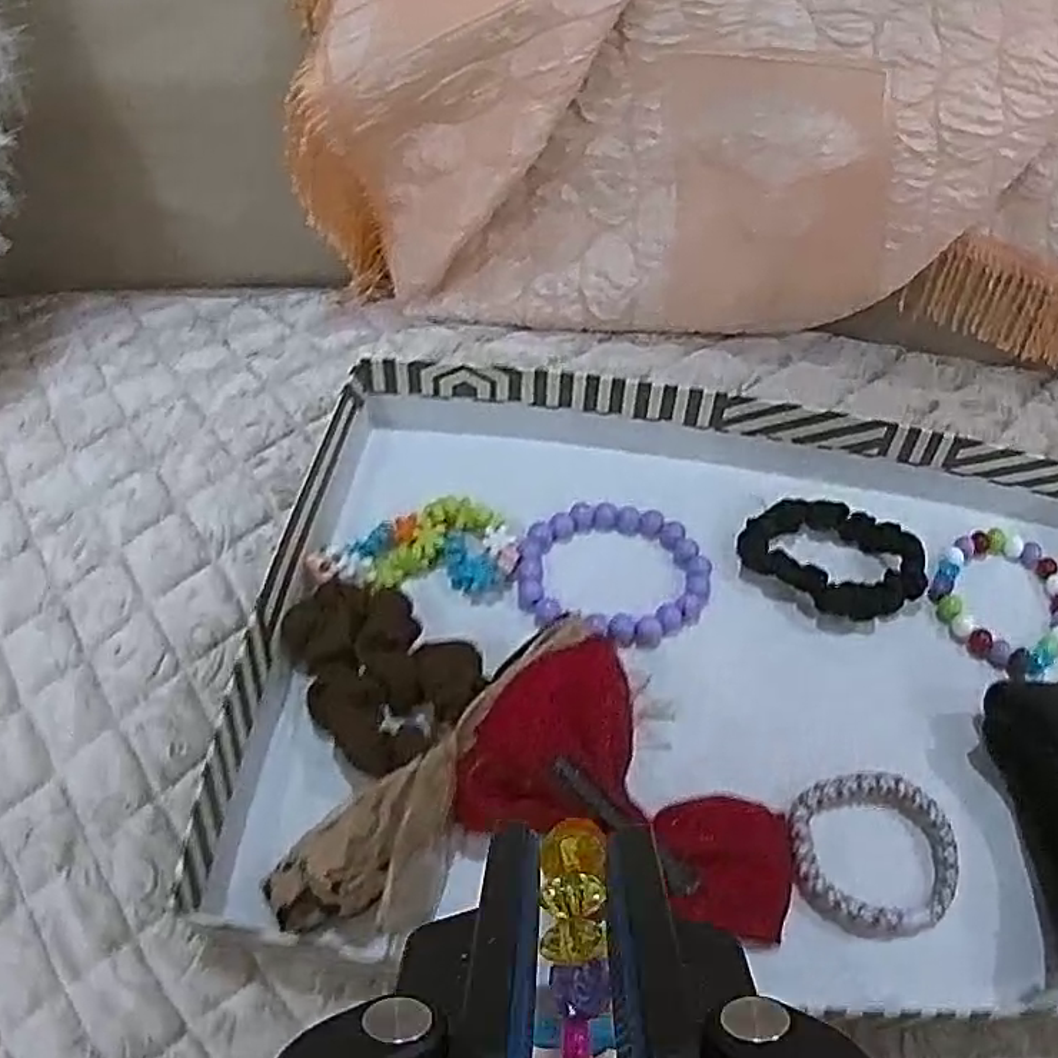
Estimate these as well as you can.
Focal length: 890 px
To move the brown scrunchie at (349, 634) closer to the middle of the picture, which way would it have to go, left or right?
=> Right
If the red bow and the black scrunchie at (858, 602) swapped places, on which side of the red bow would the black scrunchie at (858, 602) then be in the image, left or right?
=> Left
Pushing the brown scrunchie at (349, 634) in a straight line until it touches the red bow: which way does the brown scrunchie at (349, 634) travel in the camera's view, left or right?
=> Right
